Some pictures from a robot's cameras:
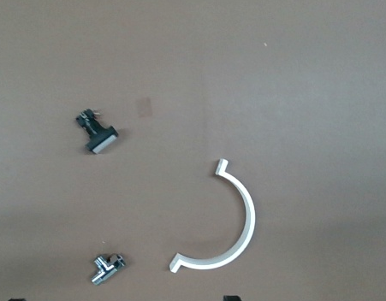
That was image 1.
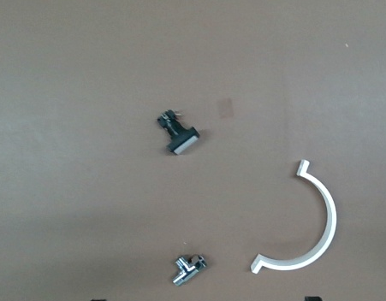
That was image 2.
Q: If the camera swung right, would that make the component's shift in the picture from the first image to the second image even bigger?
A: No
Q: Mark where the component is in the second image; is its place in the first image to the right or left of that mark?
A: Left
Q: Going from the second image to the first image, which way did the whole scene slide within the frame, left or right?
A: Left
